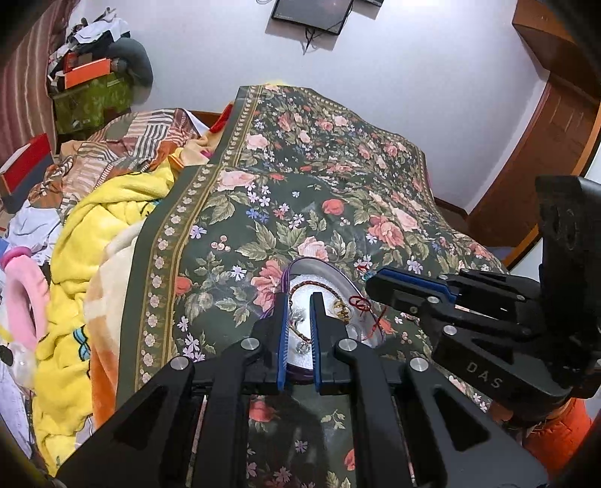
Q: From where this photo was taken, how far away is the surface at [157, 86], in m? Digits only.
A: 1.033
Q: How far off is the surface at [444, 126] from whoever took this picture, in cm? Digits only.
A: 138.5
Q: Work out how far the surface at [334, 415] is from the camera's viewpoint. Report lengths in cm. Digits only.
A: 13.5
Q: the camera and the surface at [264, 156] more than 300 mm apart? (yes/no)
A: yes
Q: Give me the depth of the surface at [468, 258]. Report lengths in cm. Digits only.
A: 33.9
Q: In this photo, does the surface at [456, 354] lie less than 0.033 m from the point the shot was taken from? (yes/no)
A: no
